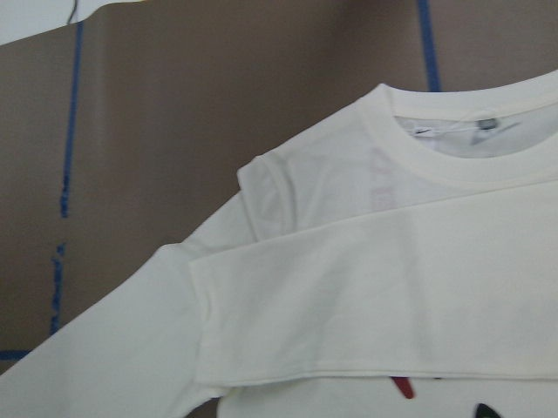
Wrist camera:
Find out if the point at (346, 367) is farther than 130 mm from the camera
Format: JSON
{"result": true}

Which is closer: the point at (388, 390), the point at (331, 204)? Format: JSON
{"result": "point at (388, 390)"}

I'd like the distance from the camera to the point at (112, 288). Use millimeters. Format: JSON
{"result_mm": 409}

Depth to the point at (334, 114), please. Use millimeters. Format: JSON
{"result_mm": 381}

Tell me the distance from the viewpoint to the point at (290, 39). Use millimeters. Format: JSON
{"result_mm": 414}

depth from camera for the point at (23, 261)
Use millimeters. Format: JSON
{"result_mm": 449}

